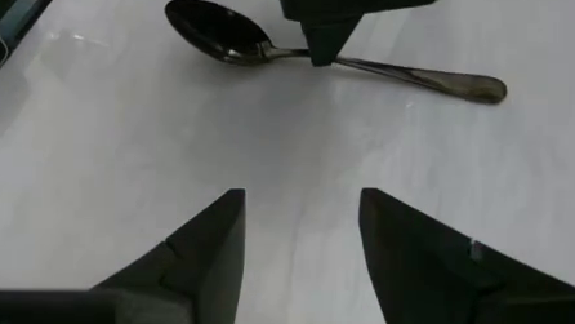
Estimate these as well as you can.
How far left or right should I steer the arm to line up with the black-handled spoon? 3.1 centimetres left
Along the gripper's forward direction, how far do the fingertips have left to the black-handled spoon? 14.9 centimetres
